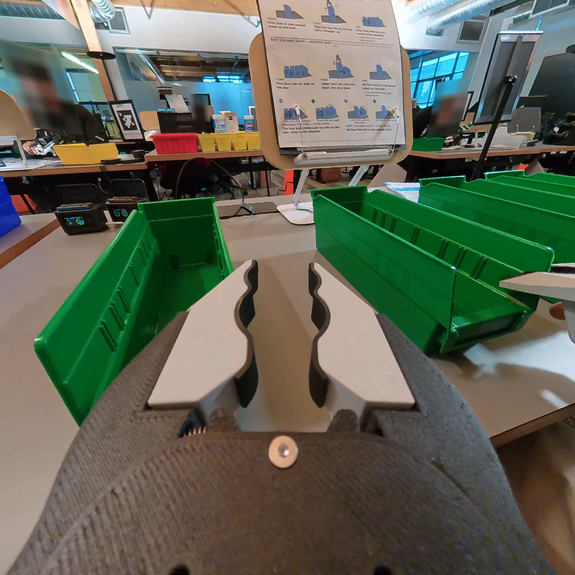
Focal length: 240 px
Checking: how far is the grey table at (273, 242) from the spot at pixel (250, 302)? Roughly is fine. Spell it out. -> thirty-eight centimetres
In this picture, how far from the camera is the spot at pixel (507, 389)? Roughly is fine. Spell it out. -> twenty-one centimetres
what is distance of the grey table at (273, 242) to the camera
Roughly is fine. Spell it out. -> forty-seven centimetres
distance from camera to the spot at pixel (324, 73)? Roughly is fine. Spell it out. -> forty-six centimetres
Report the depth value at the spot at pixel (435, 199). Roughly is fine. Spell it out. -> forty-four centimetres
